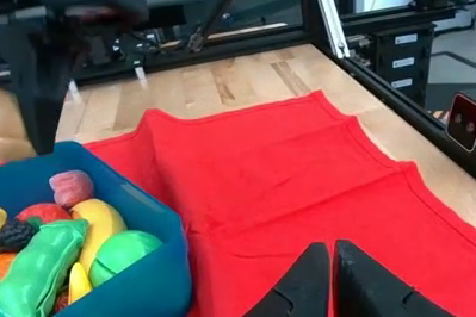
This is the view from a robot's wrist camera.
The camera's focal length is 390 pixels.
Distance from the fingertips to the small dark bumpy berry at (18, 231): 24 cm.
